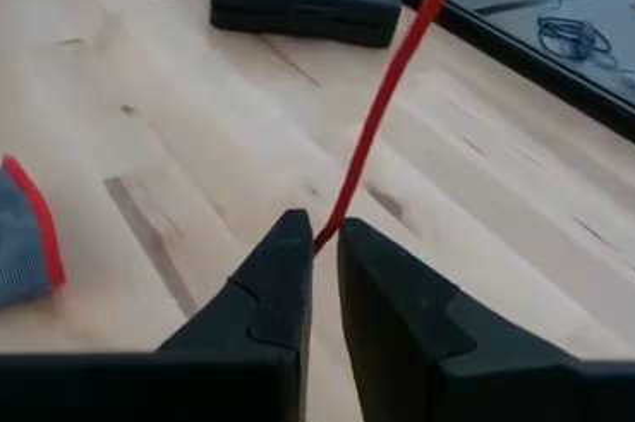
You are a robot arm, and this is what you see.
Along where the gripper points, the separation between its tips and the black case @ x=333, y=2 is 36.6 cm.
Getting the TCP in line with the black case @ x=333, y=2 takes 3.7 cm to the right and 0.3 cm up.
